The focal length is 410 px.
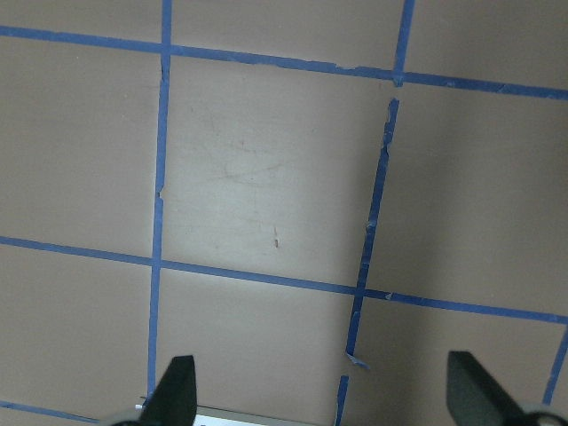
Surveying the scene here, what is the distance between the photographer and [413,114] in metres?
0.423

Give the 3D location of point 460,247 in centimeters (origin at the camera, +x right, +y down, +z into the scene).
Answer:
(19.1, 3.6, 45.3)

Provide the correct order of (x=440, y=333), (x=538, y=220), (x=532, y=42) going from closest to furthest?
1. (x=532, y=42)
2. (x=538, y=220)
3. (x=440, y=333)

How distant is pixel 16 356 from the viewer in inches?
21.13

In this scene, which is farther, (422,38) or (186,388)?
(422,38)

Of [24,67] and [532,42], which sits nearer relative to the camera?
[532,42]

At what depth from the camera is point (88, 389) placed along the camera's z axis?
1.772 feet

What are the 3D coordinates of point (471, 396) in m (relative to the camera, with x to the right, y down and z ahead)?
(0.057, 0.056, 0.125)

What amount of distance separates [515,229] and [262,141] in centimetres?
28.9

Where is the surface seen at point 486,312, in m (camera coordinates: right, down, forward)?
(0.229, 0.112, 0.469)

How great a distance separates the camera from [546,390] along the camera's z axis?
0.488 m

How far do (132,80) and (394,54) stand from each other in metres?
0.273

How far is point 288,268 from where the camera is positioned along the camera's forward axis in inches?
18.73

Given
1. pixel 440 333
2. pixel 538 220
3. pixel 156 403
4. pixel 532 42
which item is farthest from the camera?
pixel 440 333

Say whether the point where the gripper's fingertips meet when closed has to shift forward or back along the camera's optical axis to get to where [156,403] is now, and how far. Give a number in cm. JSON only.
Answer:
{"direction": "back", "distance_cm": 4.6}

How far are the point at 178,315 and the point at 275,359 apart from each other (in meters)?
0.130

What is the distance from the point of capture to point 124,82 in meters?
0.438

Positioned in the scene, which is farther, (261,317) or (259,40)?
(261,317)

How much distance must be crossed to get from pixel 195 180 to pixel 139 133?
79mm

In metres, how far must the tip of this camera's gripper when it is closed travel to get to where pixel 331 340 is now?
0.349

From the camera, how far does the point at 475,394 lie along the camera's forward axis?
0.405 ft

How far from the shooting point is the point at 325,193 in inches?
17.75

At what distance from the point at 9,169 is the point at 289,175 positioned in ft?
1.064

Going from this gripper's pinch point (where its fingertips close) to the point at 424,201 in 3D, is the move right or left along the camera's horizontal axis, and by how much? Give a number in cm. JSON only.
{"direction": "right", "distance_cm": 13.7}

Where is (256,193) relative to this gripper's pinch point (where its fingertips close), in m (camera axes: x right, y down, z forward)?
(-0.045, -0.081, 0.296)

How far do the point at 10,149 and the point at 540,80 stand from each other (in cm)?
57.2

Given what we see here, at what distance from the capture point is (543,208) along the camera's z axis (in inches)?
17.15
